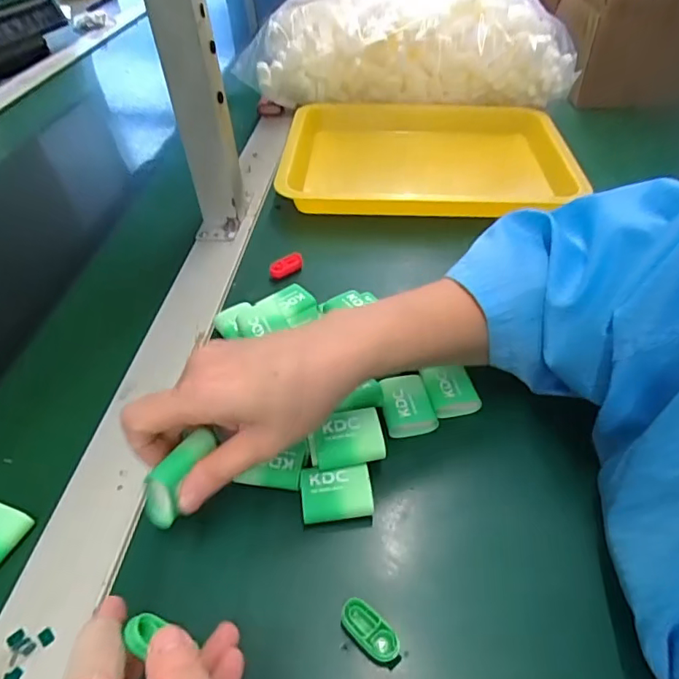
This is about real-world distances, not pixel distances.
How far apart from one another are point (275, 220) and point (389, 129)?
0.27m

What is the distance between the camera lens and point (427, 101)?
2.330 ft

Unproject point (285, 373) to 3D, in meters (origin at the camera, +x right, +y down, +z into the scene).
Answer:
(-0.027, 0.017, 0.263)

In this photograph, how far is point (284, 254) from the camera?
0.50m

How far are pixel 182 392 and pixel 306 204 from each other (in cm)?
33.8

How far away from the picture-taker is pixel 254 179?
0.62m

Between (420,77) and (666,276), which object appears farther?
(420,77)

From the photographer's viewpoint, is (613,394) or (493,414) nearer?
(613,394)

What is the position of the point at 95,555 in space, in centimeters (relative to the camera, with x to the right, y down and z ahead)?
(-13.9, 12.4, 29.8)

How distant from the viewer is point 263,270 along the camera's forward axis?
48.0 cm

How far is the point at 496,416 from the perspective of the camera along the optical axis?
36.1cm

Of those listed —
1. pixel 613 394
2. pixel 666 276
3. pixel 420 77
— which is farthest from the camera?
pixel 420 77

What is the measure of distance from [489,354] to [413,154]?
1.560ft

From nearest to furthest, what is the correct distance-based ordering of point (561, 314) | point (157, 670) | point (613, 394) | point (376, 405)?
point (157, 670), point (613, 394), point (561, 314), point (376, 405)

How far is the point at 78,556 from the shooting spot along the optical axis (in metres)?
0.30

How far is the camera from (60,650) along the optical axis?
0.26 metres

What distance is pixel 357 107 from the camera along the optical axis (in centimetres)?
71.5

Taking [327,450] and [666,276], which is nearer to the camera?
[666,276]

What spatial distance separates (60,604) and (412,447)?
0.22 meters

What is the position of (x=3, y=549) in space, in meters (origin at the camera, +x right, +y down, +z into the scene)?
(-0.189, 0.119, 0.298)

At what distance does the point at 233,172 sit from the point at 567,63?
470 millimetres

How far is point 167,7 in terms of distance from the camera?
416 mm

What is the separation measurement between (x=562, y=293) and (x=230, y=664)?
0.859 feet
